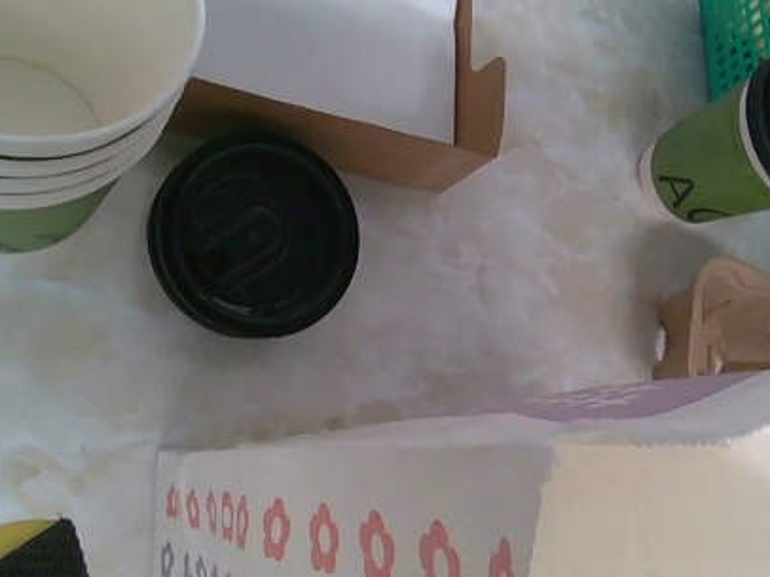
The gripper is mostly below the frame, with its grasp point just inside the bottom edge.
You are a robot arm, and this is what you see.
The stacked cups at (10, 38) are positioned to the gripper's left.
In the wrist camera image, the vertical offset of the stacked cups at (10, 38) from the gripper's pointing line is 4 cm up.
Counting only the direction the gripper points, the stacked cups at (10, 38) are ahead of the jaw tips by 20 cm.
